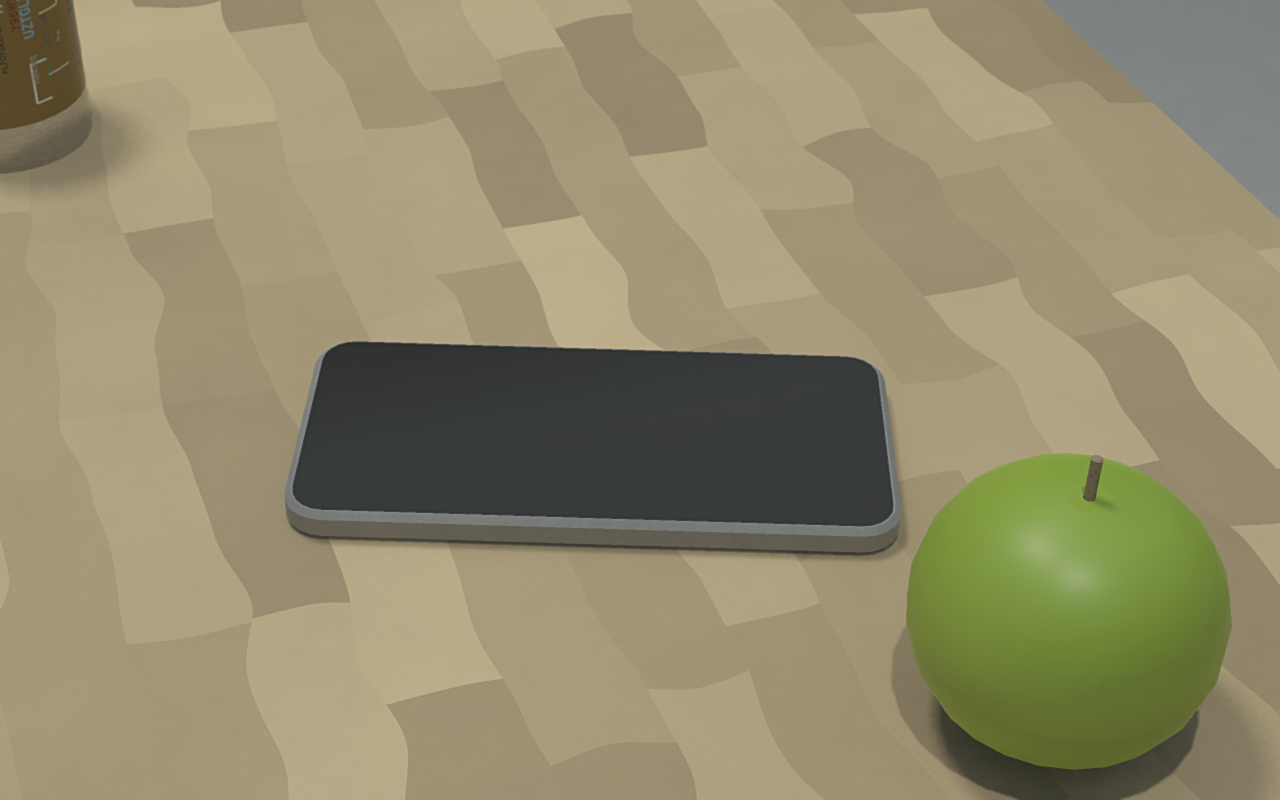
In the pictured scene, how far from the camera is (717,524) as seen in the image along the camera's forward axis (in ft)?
1.62

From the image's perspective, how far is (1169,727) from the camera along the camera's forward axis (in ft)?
1.38

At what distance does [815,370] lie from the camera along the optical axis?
542 mm

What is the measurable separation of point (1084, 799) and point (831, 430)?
12.3 centimetres

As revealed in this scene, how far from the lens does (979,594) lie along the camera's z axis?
41.4cm

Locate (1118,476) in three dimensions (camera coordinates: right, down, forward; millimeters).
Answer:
(99, 16, 427)

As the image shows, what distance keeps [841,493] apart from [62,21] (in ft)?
0.93

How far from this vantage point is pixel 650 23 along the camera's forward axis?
71.3 cm

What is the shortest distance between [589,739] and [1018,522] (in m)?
0.10

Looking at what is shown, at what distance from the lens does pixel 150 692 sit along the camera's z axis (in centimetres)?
45.5

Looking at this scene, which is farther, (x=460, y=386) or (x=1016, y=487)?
(x=460, y=386)

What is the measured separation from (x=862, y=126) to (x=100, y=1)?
0.883 feet

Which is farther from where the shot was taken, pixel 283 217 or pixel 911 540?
pixel 283 217

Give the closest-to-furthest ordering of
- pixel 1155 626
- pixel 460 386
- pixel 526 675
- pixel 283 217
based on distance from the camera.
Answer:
pixel 1155 626 < pixel 526 675 < pixel 460 386 < pixel 283 217

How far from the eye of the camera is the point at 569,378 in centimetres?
53.7

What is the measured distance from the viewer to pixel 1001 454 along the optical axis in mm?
529

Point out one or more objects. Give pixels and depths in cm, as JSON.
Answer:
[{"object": "phone", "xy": [596, 448], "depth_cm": 51.4}]

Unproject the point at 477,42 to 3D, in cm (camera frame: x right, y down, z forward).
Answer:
(-5.5, -12.1, 69.9)
